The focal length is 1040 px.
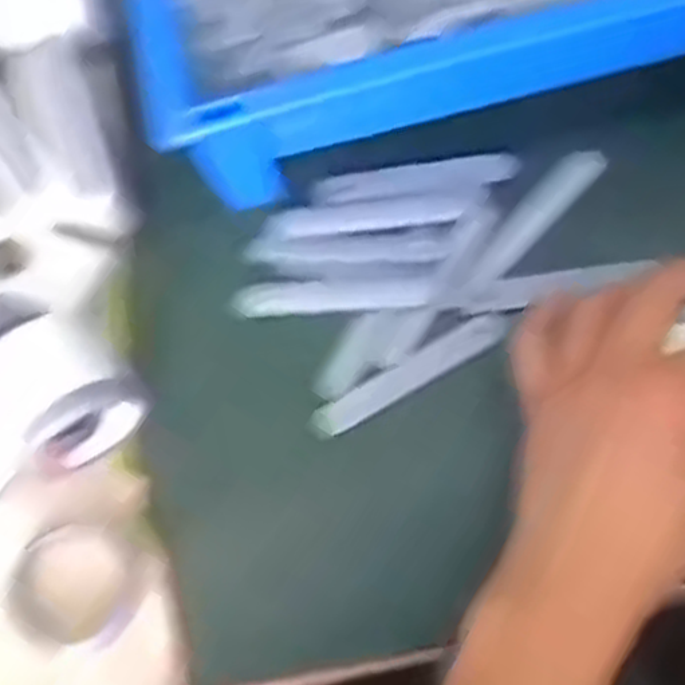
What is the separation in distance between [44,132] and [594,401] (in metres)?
0.297

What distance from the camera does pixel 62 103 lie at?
1.710ft

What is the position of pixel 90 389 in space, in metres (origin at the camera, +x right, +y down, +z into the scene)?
(-0.110, 0.020, 0.461)

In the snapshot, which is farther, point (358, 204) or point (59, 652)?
point (358, 204)

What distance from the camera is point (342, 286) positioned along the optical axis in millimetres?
502

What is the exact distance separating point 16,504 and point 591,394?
259mm

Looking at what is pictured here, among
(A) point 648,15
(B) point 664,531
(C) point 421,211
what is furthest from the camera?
(C) point 421,211

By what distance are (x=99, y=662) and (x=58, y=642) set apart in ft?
0.071

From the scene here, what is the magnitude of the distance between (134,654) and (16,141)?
9.96 inches

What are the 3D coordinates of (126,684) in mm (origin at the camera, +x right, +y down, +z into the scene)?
(-92, 146, 453)

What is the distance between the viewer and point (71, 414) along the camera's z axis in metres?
0.460

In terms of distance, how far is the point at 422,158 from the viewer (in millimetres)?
526

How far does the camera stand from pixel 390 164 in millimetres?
527

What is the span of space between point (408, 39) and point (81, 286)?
19.4 cm

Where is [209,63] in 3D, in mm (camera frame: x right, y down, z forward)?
(-58, -123, 462)

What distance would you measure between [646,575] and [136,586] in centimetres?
22.2

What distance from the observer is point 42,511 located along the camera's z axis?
1.556 ft

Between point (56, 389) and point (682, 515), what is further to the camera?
point (56, 389)

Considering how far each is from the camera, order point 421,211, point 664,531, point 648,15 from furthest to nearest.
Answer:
1. point 421,211
2. point 648,15
3. point 664,531

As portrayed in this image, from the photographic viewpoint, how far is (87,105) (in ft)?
1.721

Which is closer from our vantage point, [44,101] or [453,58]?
[453,58]

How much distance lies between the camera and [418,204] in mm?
515

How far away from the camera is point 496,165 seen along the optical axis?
52.1cm
